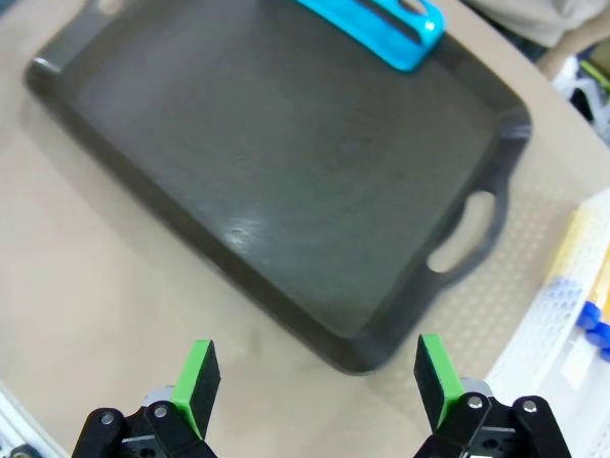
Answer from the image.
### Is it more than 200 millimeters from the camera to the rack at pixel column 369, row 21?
yes

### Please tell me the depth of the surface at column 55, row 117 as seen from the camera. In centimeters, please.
24.0 centimeters

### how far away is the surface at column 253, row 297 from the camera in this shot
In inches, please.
9.3 inches

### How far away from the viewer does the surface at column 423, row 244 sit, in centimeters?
28.0 centimeters

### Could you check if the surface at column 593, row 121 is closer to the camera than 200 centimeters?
yes

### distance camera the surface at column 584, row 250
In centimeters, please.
25.1 centimeters

